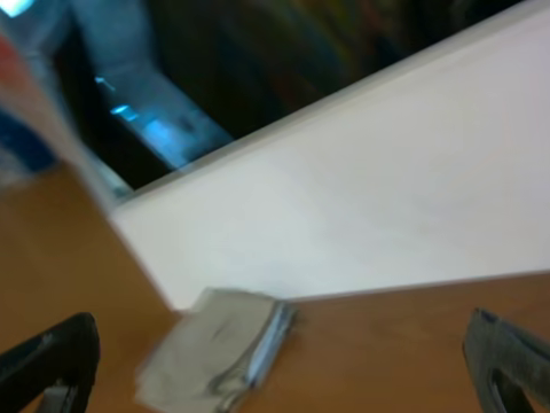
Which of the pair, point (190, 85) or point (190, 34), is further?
point (190, 85)

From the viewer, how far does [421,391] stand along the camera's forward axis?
19.03 inches

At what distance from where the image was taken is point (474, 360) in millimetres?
88

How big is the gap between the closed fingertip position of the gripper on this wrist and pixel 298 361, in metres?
0.613

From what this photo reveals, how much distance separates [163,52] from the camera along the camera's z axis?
2.601 feet

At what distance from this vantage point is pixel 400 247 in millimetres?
650

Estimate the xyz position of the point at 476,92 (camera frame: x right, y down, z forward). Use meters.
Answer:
(0.263, -0.149, 0.479)

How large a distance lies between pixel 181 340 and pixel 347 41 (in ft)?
2.306

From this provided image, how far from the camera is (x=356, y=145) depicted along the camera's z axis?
1.952ft

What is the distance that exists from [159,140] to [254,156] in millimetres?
340

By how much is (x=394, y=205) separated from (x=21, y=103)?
2.915ft

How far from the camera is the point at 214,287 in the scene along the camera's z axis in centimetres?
98.6

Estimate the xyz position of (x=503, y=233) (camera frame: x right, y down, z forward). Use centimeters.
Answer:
(34.4, 4.0, 55.2)

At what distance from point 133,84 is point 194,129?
186 millimetres

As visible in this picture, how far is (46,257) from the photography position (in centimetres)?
95.4

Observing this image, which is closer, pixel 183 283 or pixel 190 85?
pixel 190 85

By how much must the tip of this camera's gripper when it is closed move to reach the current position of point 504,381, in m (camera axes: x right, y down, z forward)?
(0.046, 0.001, -0.020)

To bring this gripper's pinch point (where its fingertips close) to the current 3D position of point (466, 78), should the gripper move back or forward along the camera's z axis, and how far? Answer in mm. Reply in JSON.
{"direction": "forward", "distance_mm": 383}

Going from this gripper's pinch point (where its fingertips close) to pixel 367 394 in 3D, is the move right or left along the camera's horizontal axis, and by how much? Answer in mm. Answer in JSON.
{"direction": "right", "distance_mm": 130}

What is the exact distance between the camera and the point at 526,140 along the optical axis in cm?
47.9

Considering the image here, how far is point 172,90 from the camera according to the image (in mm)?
829

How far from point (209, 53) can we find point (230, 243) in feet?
1.352

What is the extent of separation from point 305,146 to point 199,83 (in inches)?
11.82

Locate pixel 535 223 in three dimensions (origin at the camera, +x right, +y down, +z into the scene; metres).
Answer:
(0.372, 0.024, 0.523)

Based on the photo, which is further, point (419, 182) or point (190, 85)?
point (190, 85)

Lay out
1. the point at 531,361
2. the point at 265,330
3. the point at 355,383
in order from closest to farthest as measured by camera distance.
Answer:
the point at 531,361, the point at 355,383, the point at 265,330

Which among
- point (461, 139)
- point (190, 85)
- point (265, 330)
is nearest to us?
point (461, 139)
